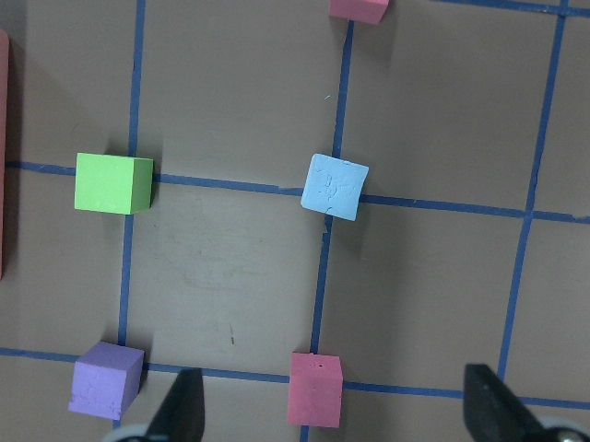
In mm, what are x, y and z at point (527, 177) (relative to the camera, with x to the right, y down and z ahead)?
(279, -55, 518)

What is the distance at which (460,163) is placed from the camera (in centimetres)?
51.5

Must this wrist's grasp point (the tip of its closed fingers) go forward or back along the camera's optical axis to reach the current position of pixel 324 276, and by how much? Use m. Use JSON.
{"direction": "forward", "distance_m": 0.371}

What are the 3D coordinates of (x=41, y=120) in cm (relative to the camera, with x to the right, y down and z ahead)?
(-30.6, -12.2, 50.8)

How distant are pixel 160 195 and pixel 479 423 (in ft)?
1.50

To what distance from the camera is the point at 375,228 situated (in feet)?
1.72

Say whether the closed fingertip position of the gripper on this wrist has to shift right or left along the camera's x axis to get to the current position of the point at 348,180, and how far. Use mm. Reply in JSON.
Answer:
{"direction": "right", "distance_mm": 42}

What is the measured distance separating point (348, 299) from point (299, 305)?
0.202 ft

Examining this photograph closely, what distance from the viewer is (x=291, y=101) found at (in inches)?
19.95

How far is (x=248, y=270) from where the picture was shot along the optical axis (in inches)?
20.89

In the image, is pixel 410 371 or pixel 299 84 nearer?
pixel 299 84

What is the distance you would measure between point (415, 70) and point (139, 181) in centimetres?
34.2

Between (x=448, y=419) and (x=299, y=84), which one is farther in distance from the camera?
(x=448, y=419)

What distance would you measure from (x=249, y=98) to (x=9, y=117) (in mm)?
287

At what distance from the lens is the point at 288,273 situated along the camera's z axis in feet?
1.74

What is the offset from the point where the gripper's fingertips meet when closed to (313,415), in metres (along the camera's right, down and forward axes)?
(0.007, 0.166, 0.335)

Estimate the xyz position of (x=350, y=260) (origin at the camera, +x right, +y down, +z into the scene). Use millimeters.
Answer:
(66, 46, 529)

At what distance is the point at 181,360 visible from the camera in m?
0.54

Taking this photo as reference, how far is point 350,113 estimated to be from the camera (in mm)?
508

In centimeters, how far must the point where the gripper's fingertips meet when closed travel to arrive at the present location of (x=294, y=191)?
37.2

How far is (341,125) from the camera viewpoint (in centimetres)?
51.0

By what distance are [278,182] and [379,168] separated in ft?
0.40

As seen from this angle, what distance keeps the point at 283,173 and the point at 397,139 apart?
143 millimetres

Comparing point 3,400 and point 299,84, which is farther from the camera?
point 3,400

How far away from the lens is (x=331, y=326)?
53.9 cm
